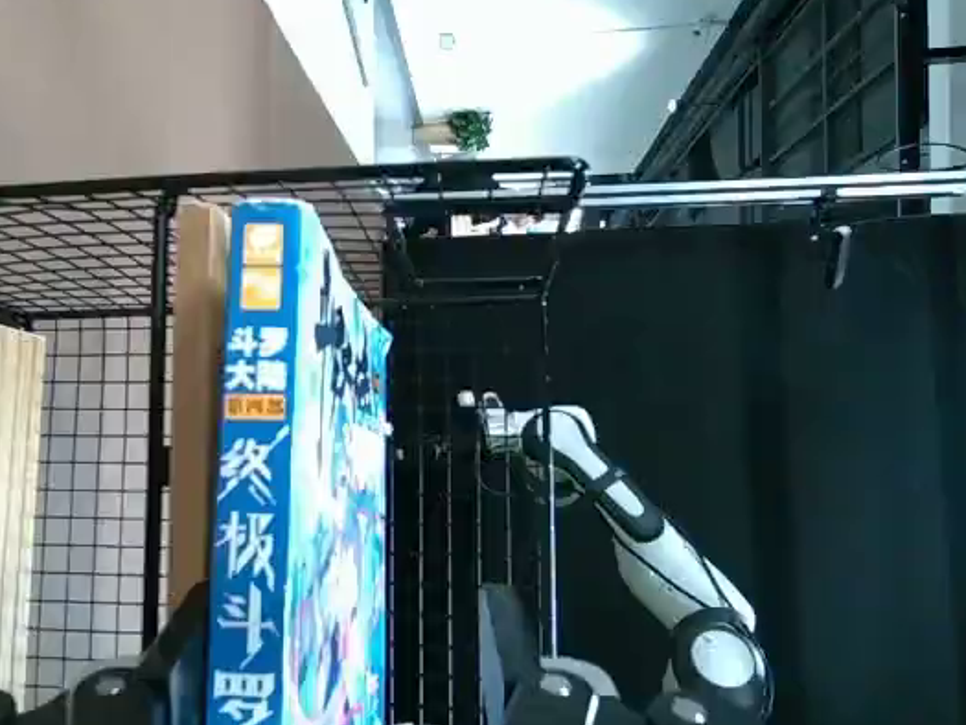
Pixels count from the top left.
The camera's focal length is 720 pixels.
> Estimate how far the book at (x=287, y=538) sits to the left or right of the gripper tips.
Left by 13 mm.
